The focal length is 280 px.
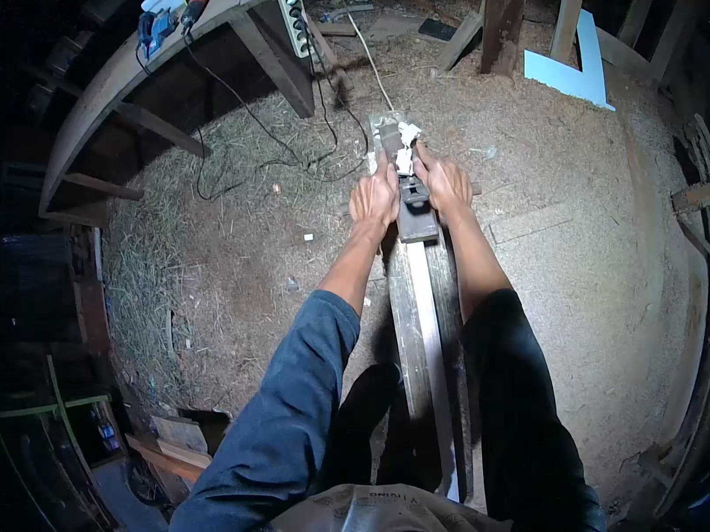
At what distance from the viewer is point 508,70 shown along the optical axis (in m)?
0.94

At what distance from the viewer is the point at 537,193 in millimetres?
965

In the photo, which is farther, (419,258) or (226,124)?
(226,124)

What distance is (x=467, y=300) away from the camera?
326 mm

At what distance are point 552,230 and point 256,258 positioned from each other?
4.379 ft

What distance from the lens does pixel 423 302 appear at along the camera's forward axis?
0.50 m

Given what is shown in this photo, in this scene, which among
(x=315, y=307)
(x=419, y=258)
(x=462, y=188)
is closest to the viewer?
(x=315, y=307)

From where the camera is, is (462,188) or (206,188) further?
(206,188)

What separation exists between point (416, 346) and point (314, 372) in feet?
1.23

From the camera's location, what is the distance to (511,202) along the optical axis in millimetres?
994

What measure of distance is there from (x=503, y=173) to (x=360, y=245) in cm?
92.9

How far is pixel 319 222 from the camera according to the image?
1.17 meters

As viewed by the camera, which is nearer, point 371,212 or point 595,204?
point 371,212

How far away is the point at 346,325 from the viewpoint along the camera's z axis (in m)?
0.33

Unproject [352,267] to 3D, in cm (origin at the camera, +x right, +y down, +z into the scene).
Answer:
(-0.4, 0.2, 38.7)

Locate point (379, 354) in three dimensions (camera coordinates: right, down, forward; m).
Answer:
(0.098, 0.373, 1.116)

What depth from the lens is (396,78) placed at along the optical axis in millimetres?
1127

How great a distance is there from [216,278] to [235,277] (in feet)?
0.38

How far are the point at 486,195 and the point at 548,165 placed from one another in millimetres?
361

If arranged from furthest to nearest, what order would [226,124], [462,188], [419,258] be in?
[226,124] > [419,258] > [462,188]

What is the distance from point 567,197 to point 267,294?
4.782 feet

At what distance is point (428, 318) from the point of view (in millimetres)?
500

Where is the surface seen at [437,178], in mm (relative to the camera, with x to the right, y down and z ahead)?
(139, -151, 436)
